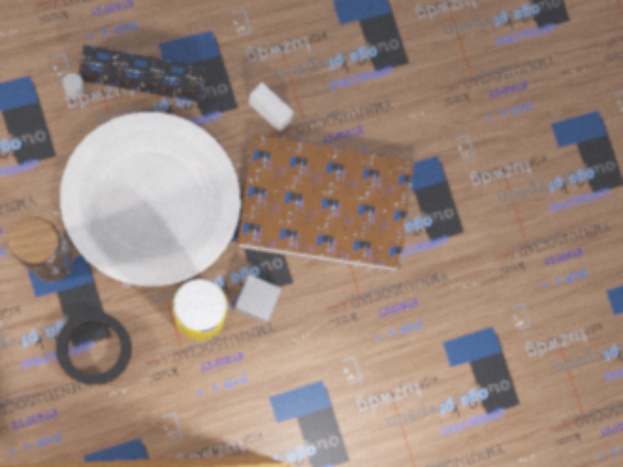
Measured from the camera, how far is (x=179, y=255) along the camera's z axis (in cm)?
138.0

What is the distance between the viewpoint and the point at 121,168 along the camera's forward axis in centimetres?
140.2

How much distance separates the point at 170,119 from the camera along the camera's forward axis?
1.414 m

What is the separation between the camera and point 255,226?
138.8 centimetres

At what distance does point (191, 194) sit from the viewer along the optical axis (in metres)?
1.407

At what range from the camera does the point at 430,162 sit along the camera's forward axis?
4.815 feet

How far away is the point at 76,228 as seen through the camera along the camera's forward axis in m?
1.365

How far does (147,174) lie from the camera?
1.405 metres

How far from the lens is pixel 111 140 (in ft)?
4.595
